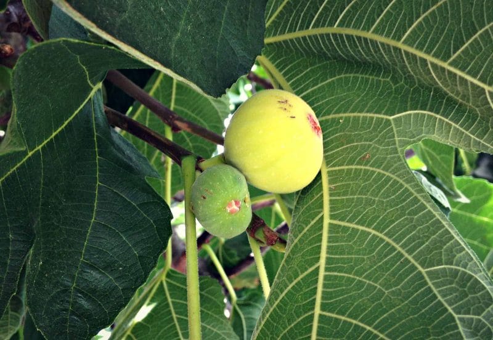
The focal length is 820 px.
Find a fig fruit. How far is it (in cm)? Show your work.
Pixel: (275, 141)
Edges: (251, 97), (299, 188)
Apparent span = sqrt((299 - 251)**2 + (188 - 97)**2) = 103 px
Real span ~ 4.7 cm
Distance from the camera = focal length * real span / apparent span = 820 * 4.7 / 103 = 37.4 cm
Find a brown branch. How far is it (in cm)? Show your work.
Pixel: (161, 109)
Edges: (107, 74), (223, 143)
Apparent span = sqrt((223 - 107)**2 + (143 - 74)**2) = 135 px
Real span ~ 7.4 cm
Distance from the camera = focal length * real span / apparent span = 820 * 7.4 / 135 = 44.9 cm
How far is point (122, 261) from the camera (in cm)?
38.9
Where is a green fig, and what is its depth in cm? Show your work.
Pixel: (222, 201)
Edges: (214, 165), (230, 238)
Apparent span = sqrt((230 - 214)**2 + (238 - 165)**2) = 75 px
Real span ~ 3.3 cm
Distance from the camera = focal length * real span / apparent span = 820 * 3.3 / 75 = 36.1 cm
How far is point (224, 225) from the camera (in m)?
0.362
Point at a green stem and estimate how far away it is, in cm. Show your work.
Pixel: (168, 195)
Edges: (168, 126), (168, 268)
Apparent span = 268 - 126 = 142 px
Real span ~ 8.5 cm
Distance from the camera = focal length * real span / apparent span = 820 * 8.5 / 142 = 49.1 cm
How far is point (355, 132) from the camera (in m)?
0.392
